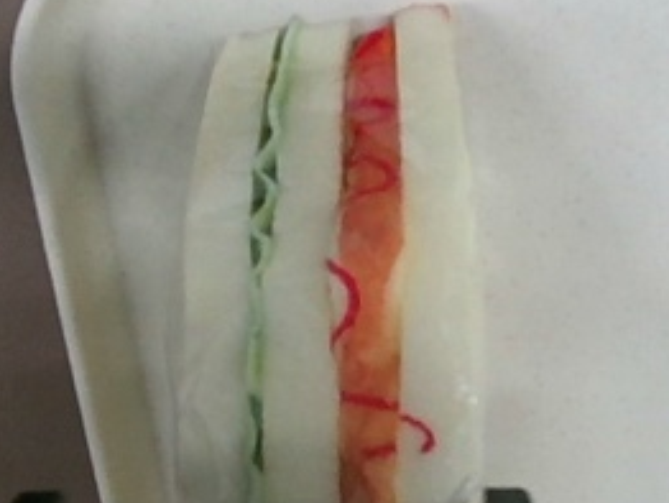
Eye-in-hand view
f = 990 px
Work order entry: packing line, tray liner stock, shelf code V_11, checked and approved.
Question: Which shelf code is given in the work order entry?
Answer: V_11

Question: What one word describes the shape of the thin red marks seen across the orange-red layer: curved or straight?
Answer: Curved

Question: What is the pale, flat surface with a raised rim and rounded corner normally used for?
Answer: Holding or carrying things

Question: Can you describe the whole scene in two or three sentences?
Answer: A sandwich-like item with pale layers, a thin wavy green strip and a wider orange-red strip lies on a pale tray with a rounded corner. Thin red squiggles cross the orange-red strip. A dark surface shows along the left side, and small dark shapes peek in at the bottom edge.

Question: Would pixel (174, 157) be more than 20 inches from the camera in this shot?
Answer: No

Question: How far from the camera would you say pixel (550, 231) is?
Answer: 8.3 inches

